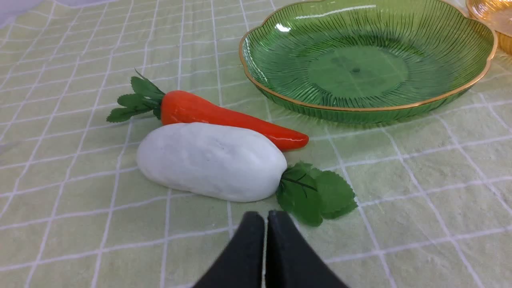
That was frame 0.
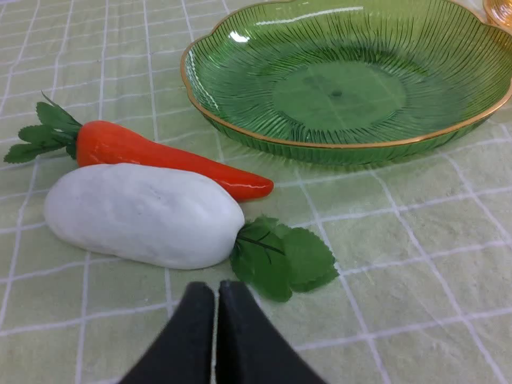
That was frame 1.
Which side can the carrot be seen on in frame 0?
left

